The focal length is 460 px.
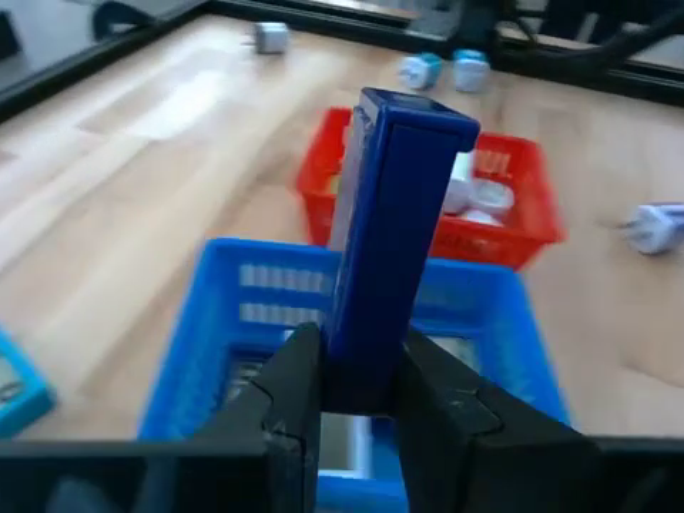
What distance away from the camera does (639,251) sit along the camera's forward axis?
13.78 inches

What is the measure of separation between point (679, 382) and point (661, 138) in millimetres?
328

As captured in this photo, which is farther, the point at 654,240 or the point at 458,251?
the point at 654,240

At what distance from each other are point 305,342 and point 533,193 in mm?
250

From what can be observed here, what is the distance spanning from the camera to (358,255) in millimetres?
82

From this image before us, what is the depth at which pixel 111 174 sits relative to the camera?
348 mm

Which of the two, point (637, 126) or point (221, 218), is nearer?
point (221, 218)

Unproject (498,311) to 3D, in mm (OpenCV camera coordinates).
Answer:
(75, 27, 229)

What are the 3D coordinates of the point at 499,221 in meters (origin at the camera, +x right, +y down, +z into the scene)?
(0.103, -0.023, 0.310)

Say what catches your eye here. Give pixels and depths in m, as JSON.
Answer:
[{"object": "dark blue box", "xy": [391, 214], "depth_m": 0.079}]

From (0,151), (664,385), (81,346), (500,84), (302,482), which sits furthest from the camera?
(500,84)

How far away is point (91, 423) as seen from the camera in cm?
20.6

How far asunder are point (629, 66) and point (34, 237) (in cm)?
66.4

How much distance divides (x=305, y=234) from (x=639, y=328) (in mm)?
218

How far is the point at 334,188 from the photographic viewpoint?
1.054 feet

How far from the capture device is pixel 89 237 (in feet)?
0.968

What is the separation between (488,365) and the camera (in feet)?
0.740

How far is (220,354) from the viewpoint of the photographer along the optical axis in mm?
219
